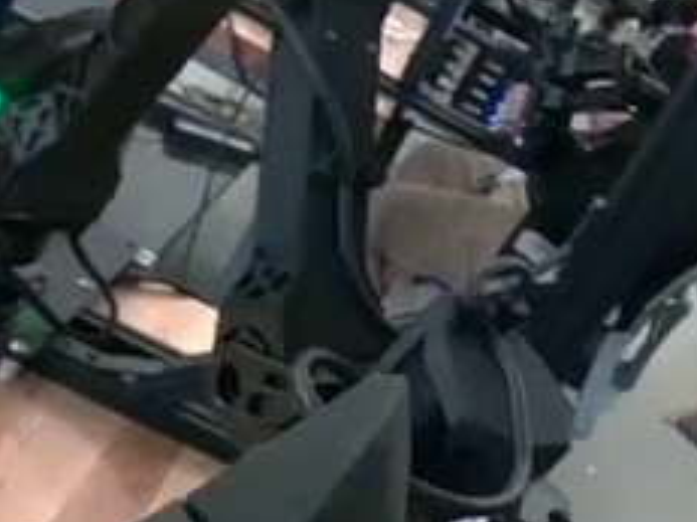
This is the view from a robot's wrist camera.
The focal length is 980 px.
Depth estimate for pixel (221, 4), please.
565 mm
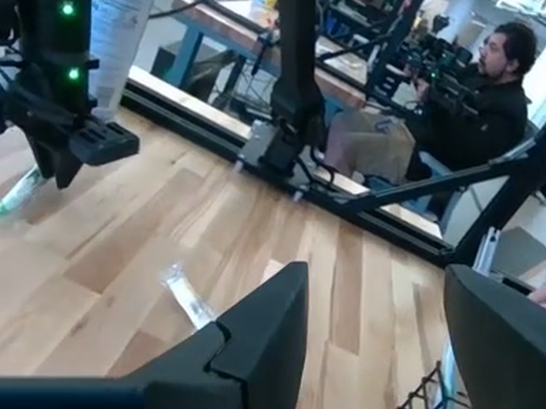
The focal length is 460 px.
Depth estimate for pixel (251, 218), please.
661 mm
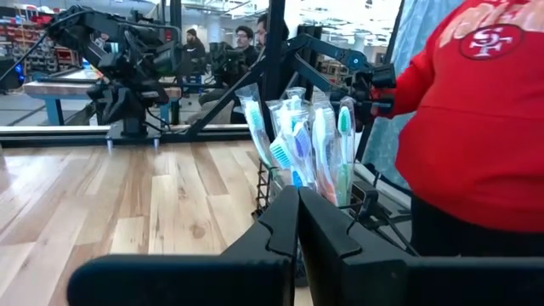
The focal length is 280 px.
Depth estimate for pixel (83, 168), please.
495 mm
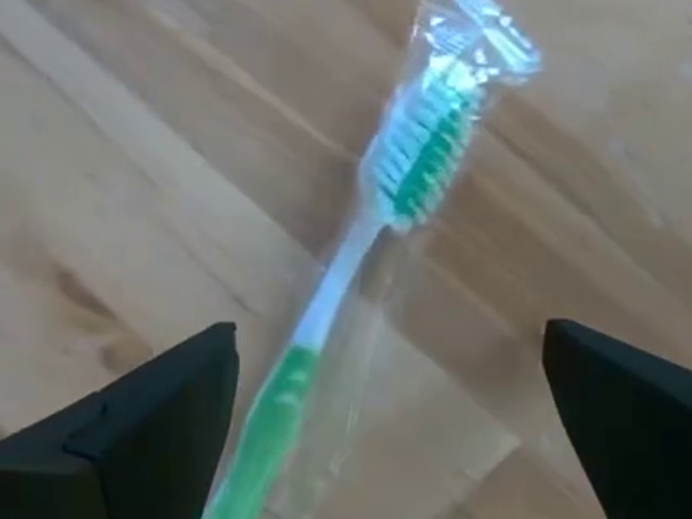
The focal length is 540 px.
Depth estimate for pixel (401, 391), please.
122 mm
